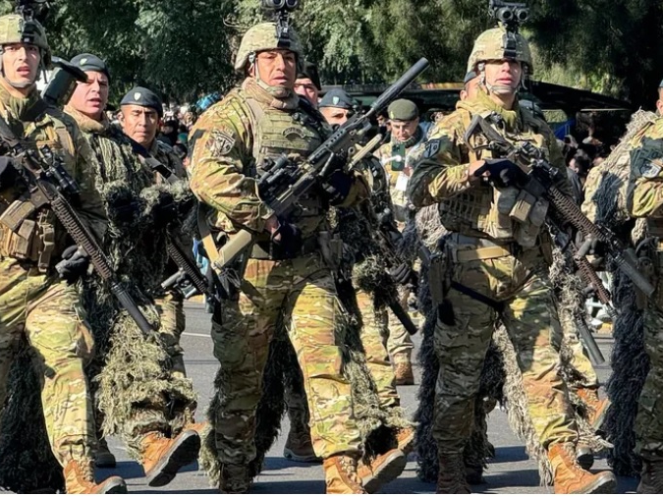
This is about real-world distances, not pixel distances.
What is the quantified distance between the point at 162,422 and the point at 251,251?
122cm

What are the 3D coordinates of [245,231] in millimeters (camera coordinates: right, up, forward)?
(-408, 81, 13990)

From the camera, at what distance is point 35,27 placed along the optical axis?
13.7 m

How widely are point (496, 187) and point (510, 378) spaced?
5.70 feet

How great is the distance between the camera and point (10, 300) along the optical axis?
13505 mm

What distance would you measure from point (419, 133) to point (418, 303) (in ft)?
28.2

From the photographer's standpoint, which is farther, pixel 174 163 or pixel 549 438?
pixel 174 163

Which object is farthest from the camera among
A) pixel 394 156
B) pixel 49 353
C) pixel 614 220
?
pixel 394 156

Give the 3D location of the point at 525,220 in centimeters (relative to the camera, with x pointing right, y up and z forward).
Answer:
(95, 14, 1445)

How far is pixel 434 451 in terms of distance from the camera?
627 inches

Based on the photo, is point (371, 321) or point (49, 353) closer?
point (49, 353)

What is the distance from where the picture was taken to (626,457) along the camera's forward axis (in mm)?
16237

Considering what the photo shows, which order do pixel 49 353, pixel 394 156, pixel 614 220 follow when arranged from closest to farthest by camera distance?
1. pixel 49 353
2. pixel 614 220
3. pixel 394 156

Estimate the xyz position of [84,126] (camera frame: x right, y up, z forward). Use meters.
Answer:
(-1.37, 0.68, 16.42)

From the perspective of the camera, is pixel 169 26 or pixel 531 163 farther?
pixel 169 26

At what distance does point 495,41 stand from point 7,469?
11.0ft

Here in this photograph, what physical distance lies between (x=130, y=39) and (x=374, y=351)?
88.7 ft

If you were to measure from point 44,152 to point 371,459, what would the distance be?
7.71 ft

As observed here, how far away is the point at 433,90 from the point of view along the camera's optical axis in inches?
1330

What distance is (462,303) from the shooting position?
583 inches

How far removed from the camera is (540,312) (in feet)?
47.7

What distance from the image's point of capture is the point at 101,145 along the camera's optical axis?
53.9ft

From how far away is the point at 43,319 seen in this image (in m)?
13.4
